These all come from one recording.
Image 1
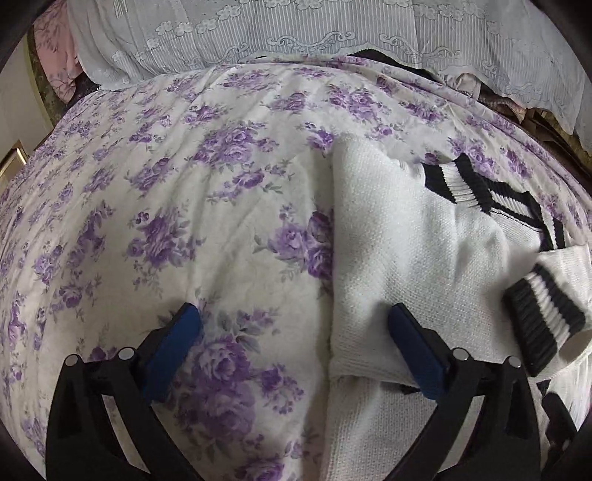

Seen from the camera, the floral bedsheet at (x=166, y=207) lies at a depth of 13.6 centimetres.
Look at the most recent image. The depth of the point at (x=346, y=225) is 12.4 centimetres.
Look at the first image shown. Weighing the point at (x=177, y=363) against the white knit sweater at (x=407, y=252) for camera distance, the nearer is the point at (x=177, y=363).
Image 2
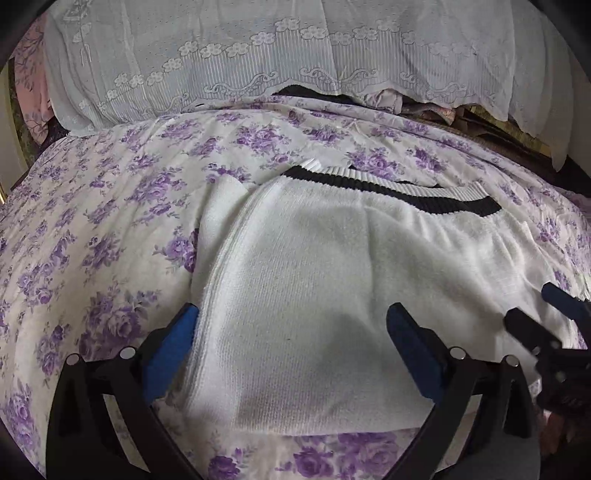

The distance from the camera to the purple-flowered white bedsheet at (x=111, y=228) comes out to 17.0 centimetres.
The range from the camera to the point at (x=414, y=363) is 7.4 centimetres.
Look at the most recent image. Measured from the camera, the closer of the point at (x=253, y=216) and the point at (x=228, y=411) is the point at (x=228, y=411).
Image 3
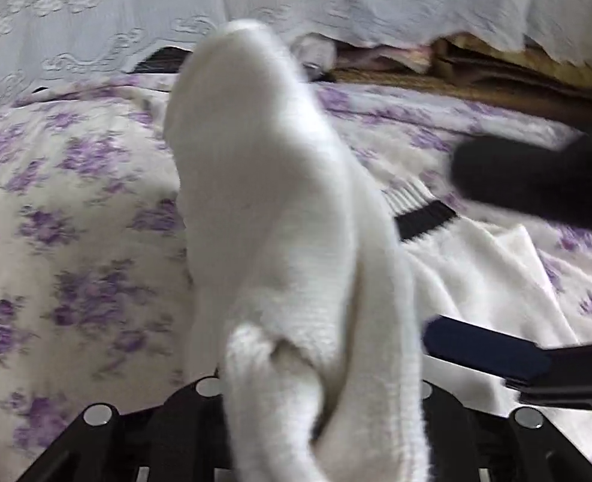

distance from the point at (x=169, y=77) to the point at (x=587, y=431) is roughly 53.1 centimetres
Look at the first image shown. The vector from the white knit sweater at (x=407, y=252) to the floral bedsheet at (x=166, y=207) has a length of 15.3 centimetres.
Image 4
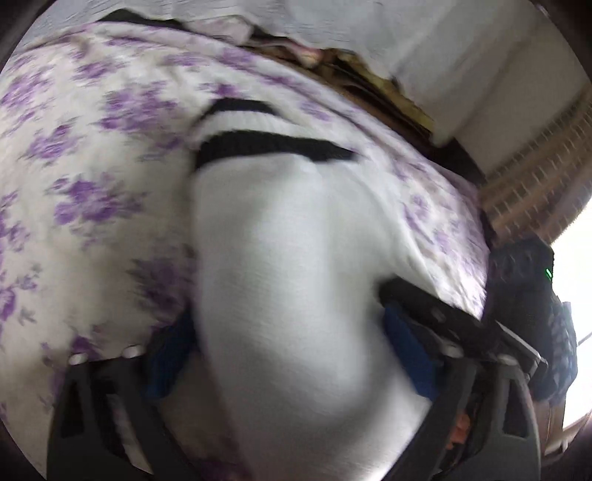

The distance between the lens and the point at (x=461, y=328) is 8.6 centimetres.
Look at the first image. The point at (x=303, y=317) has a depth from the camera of 10.1 centimetres.
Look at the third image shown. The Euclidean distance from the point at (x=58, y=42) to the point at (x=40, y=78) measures 6.8 centimetres.
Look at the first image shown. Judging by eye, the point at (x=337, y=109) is 20.9 centimetres from the camera.
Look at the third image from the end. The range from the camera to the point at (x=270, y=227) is 17.4 centimetres.
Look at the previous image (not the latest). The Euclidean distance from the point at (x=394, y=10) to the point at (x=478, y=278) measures 40.8 centimetres.
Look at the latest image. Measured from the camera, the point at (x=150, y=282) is 9.0 centimetres away.
